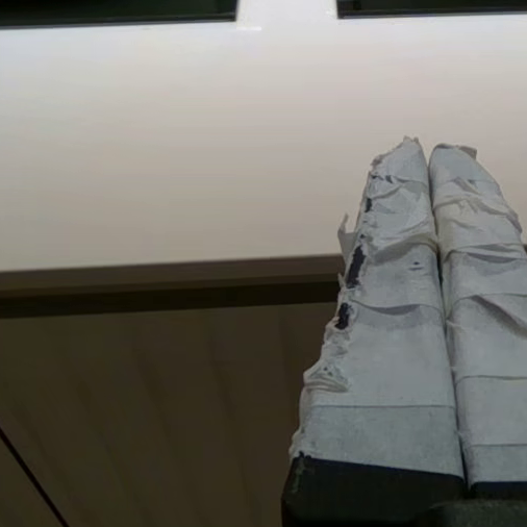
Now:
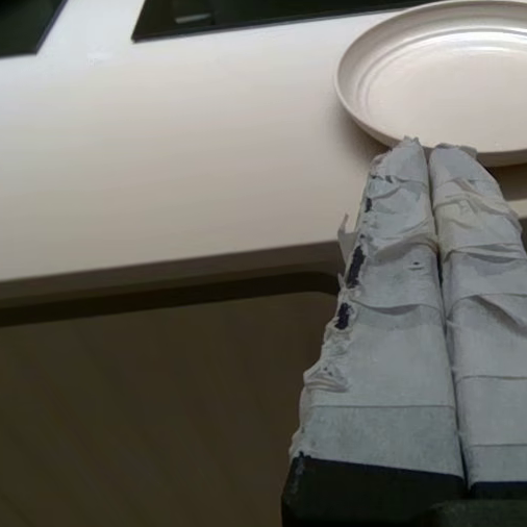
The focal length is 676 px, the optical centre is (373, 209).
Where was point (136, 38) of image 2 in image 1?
[341, 13]
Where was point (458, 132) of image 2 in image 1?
out of view
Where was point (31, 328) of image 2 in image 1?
[312, 310]
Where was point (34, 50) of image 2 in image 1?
[231, 16]
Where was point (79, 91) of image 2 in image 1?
[299, 64]
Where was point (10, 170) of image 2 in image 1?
[260, 141]
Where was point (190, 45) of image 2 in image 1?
[399, 26]
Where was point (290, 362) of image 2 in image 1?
out of view
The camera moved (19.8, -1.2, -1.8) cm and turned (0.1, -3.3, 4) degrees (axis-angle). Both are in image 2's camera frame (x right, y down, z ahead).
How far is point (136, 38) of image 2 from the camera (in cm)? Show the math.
Match in image 1: (341, 13)
Lens distortion: small
Corrected for the turn = (341, 13) rotated by (-0.1, 3.3, -4) degrees = (366, 16)
Shift in x = 366 - 136 = 230 px
Pixels from centre = 366 - 373 = -7 px
Depth = (focal length * move right - pixels from centre * move ahead) / shift = (676 * 19.8 - (-7) * (-1.8)) / 230 = (13384.8 - 12.6) / 230 = 13372.2 / 230 = 58.1 cm
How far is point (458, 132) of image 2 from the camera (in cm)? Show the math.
Match in image 1: out of view, so can't triangulate
Depth by eye: about 44.3 cm
